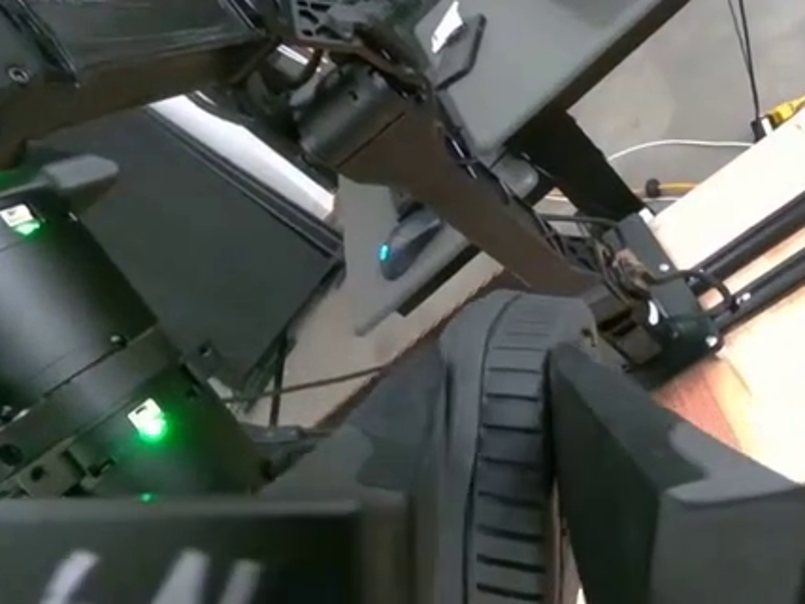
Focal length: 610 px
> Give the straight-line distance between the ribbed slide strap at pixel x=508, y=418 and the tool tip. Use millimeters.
Close to 14 mm.
